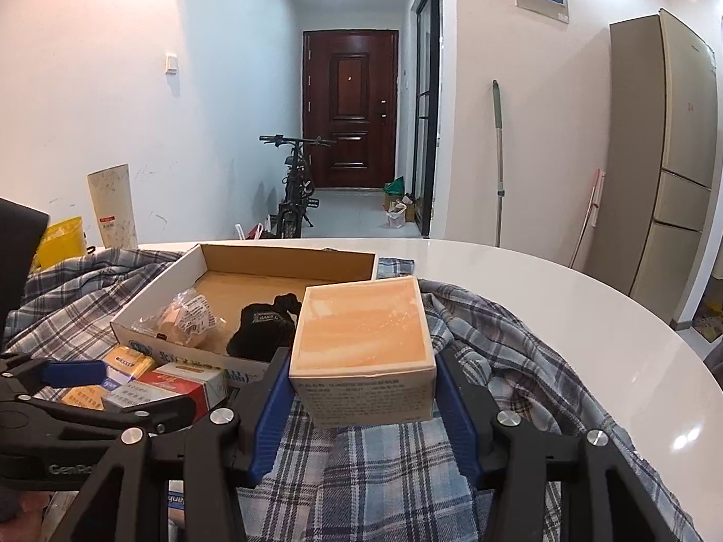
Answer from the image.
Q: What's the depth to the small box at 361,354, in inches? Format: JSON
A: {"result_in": 4.2}
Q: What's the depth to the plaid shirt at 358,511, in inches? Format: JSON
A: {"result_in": 5.6}
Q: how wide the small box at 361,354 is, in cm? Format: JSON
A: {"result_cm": 4.9}
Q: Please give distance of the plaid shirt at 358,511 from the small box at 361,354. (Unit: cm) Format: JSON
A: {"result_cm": 11.1}
